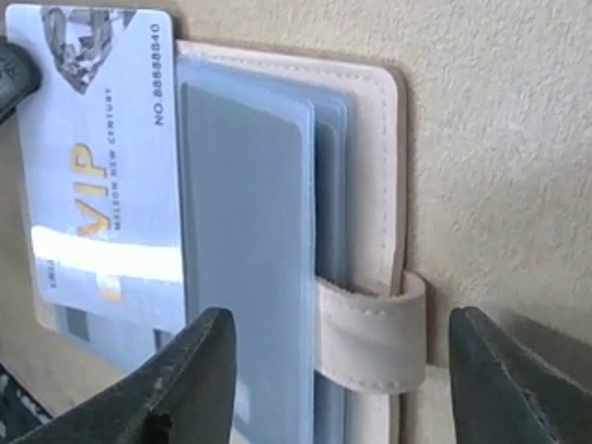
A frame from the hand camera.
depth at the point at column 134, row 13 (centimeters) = 20.0
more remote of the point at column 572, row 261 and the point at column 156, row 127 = point at column 156, row 127
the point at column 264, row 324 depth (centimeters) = 18.5
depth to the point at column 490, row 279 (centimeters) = 14.9
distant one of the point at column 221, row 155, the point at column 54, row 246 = point at column 54, row 246
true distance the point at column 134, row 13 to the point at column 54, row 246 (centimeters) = 8.0
